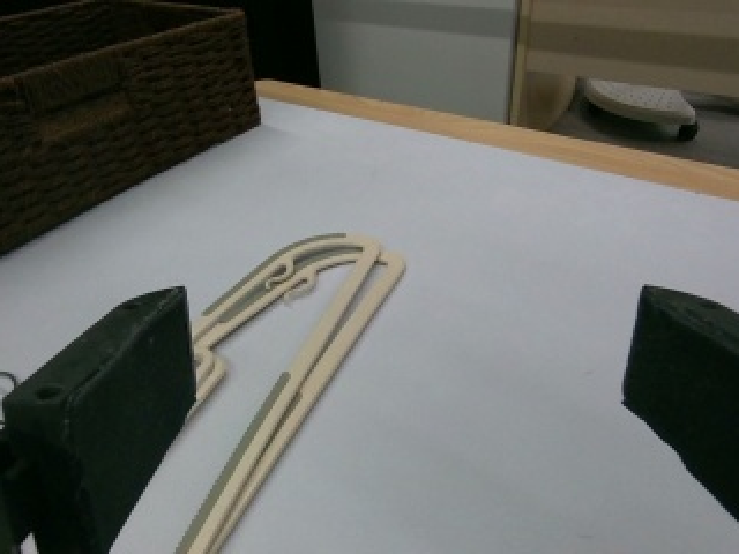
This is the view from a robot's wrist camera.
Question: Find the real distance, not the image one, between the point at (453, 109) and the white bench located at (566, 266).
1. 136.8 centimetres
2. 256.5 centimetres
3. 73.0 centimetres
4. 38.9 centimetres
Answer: 1. 136.8 centimetres

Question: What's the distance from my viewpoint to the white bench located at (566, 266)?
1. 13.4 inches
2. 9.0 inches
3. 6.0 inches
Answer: 1. 13.4 inches

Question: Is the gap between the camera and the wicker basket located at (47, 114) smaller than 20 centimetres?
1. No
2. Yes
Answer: 1. No

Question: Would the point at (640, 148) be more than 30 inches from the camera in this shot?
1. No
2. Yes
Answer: 2. Yes

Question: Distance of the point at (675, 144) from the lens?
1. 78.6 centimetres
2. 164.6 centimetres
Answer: 2. 164.6 centimetres

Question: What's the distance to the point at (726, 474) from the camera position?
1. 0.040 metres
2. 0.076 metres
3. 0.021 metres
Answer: 2. 0.076 metres

